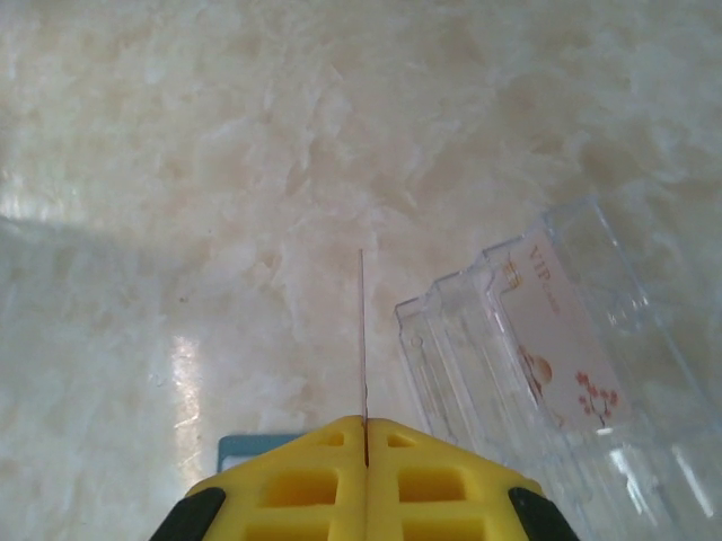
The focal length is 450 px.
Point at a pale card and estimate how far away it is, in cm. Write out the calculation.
Location: (564, 344)
Endpoints: (513, 250), (595, 431)
Span in pixels = √((595 − 513)² + (431 − 250)²) = 199 px
Physical span ≈ 8.5 cm
Distance from the camera = focal length × physical span / span in pixels = 450 × 8.5 / 199 = 19.2 cm
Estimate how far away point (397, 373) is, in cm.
27.6
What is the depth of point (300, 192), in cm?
32.7
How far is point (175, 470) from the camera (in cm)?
27.5
